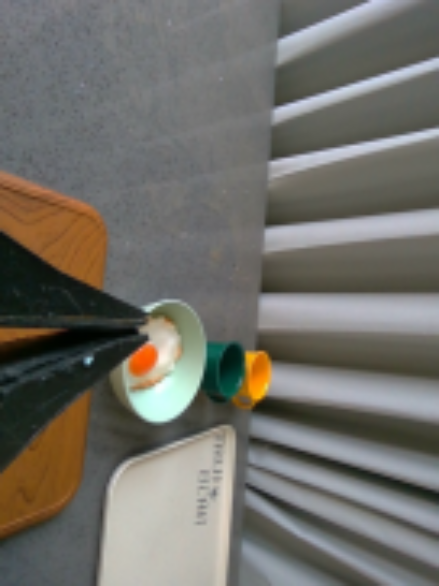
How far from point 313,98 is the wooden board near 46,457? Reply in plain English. roughly 70.5 cm
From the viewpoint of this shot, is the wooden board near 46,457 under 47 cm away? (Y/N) Y
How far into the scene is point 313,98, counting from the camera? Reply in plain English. 67.8 cm.
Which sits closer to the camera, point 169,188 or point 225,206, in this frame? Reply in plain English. It's point 169,188.
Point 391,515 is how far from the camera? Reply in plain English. Around 51.4 cm.
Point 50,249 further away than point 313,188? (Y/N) N
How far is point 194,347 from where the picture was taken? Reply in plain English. Around 44.8 cm.
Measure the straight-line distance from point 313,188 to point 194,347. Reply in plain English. Straight line: 40.3 cm.
